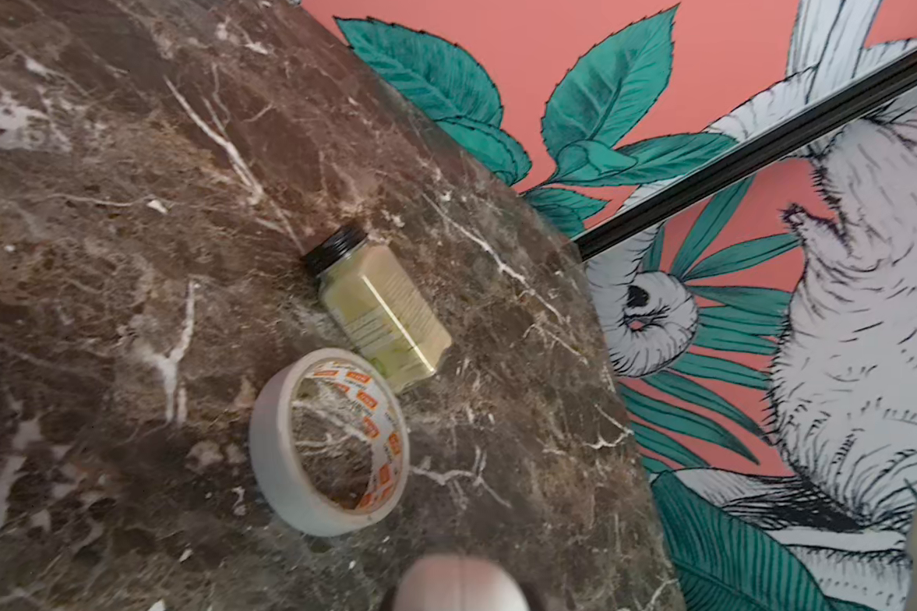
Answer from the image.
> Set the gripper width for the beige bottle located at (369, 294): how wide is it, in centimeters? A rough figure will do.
It measures about 5 centimeters.
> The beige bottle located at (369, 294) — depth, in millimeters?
The depth is 321 millimeters.
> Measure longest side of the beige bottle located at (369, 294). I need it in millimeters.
My estimate is 101 millimeters.
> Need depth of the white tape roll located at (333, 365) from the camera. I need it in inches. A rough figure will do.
Roughly 12 inches from the viewpoint.
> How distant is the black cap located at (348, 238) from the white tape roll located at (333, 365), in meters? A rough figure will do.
Best guess: 0.07 meters.
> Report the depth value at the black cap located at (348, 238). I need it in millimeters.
Approximately 321 millimeters.
